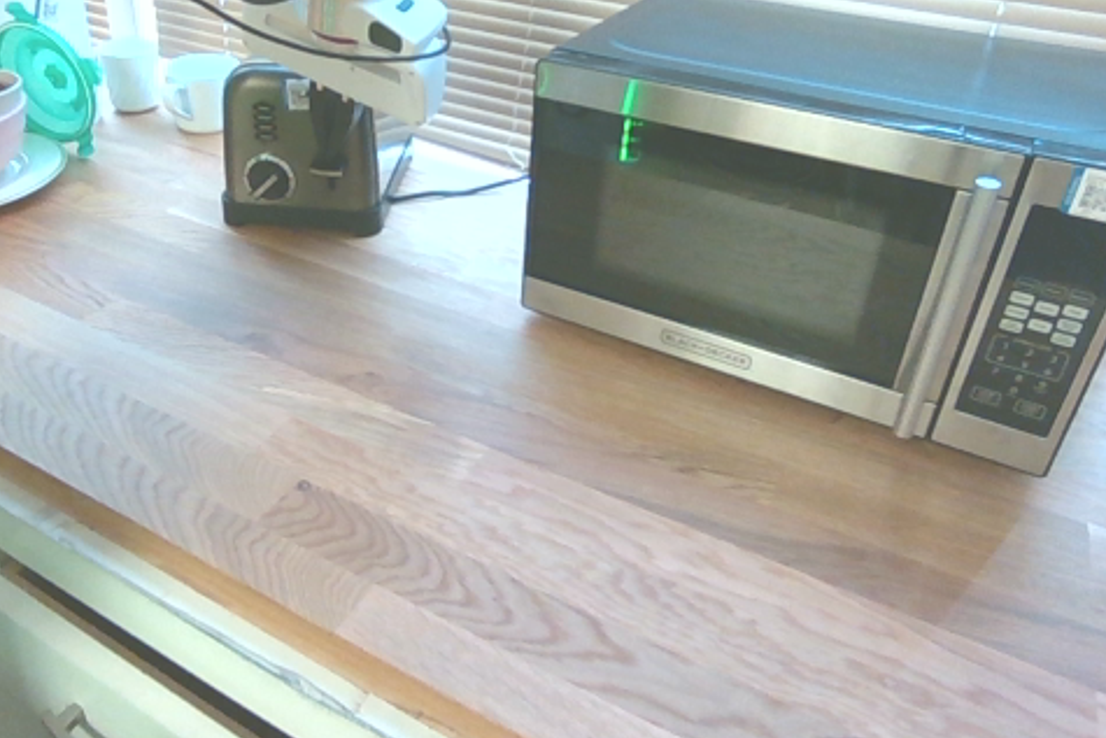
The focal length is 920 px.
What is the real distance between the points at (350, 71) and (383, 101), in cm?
3.9
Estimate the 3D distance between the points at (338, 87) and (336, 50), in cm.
3.7
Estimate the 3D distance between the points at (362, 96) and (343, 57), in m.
0.040
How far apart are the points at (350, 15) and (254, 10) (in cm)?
12.5
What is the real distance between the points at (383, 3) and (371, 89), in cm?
9.0
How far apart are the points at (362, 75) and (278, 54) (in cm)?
9.1
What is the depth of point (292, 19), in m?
0.812
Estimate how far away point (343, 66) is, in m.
0.815
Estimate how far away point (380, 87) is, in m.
0.809
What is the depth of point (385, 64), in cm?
79.2
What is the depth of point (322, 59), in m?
0.822
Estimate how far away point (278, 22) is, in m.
0.823
